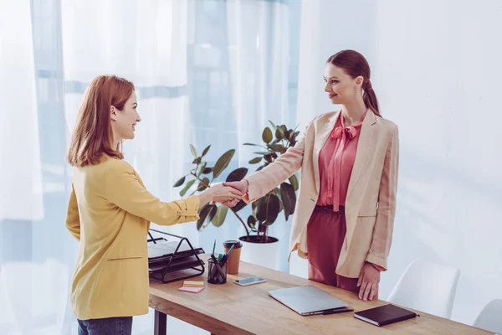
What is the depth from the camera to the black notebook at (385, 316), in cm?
179.6
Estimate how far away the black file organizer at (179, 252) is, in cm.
214.8
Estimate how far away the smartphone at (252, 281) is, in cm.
210.4
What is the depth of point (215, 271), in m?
2.07
